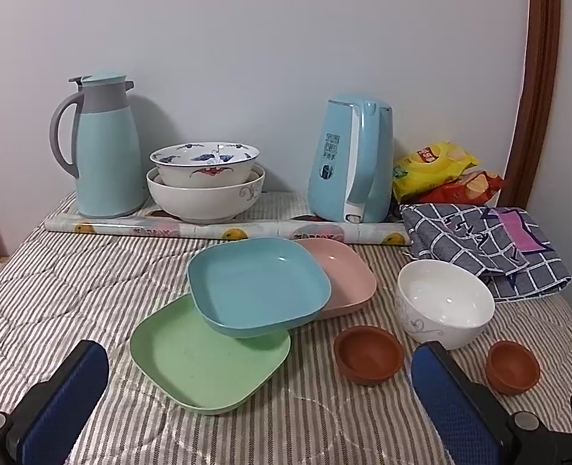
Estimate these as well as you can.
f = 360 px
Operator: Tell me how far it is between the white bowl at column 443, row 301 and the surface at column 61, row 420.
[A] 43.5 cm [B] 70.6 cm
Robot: [A]
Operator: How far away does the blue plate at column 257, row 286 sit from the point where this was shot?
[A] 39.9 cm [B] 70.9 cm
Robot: [A]
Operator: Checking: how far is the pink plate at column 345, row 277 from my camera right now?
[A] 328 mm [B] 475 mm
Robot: [B]
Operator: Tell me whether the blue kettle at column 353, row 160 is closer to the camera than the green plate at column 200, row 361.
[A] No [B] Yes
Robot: [A]
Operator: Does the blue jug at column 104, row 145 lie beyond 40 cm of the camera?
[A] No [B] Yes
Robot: [B]
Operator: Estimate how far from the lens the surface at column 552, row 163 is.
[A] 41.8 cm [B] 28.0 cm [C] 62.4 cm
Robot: [C]
